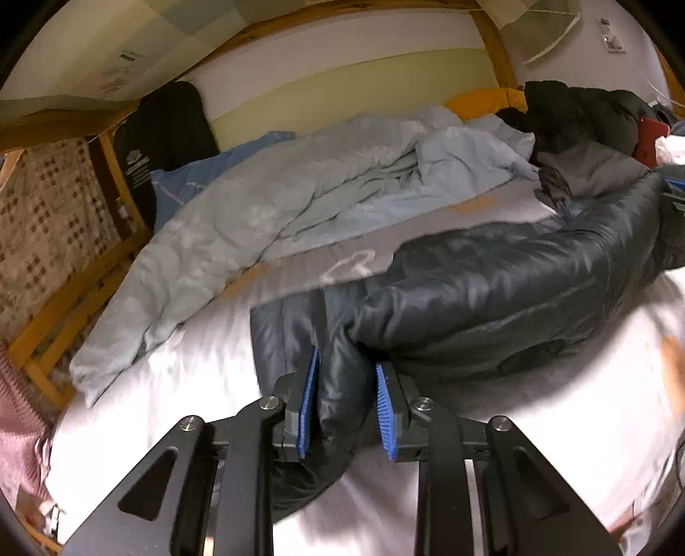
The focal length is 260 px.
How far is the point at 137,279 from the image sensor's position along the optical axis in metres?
0.562

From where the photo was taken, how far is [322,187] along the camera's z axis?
2.281ft

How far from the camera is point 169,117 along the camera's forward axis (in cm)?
79.0

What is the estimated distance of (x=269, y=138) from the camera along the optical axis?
0.907m

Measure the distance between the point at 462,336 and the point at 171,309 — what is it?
2.154 ft

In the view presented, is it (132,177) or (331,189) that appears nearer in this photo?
(331,189)

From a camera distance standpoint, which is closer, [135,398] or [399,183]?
[135,398]

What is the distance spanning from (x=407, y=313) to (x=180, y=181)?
1170mm

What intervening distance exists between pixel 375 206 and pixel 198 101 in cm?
94.9

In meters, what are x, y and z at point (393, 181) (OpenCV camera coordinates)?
(0.159, -0.317, 0.744)

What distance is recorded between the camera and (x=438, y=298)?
96mm

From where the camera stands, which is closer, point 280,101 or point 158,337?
point 158,337

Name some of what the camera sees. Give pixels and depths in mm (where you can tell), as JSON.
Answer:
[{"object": "wooden bed rail", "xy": [64, 308]}, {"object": "orange pillow", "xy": [483, 101], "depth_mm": 801}, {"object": "rumpled light blue duvet", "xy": [278, 214], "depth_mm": 673}, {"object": "white bed sheet", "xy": [171, 384], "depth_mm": 357}, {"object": "dark quilted puffer jacket", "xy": [493, 290]}]

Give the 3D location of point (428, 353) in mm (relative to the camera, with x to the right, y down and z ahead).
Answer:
(38, 29, 107)

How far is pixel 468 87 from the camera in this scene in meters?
0.915

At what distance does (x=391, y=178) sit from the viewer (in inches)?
29.45

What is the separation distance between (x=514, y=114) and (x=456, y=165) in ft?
1.739

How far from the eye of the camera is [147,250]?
0.616 m
